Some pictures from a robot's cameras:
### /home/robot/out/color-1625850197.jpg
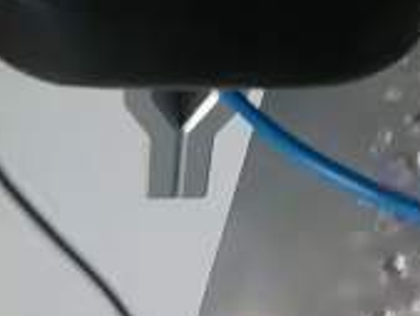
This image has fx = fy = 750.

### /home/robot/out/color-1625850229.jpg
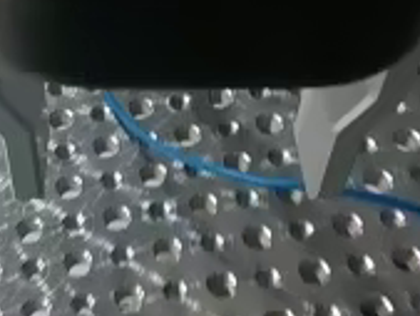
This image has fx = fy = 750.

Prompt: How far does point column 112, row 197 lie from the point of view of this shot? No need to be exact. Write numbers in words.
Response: Two hundred forty-six millimetres.

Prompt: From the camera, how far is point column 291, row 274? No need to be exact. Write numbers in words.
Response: Two hundred thirty-five millimetres.

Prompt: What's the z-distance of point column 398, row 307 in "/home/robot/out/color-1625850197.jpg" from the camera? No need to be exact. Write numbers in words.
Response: Two hundred fifty-six millimetres.

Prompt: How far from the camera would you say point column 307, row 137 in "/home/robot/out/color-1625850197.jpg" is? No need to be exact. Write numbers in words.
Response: Two hundred ninety-six millimetres.

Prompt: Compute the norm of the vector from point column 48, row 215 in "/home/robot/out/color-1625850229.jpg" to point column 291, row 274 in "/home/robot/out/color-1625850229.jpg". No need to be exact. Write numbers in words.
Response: Seventy-nine millimetres.

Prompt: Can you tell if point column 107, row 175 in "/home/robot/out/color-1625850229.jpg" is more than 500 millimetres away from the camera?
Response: No.

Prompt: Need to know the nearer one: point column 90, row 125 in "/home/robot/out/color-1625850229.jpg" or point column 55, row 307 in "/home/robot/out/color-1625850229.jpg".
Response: Point column 55, row 307 in "/home/robot/out/color-1625850229.jpg".

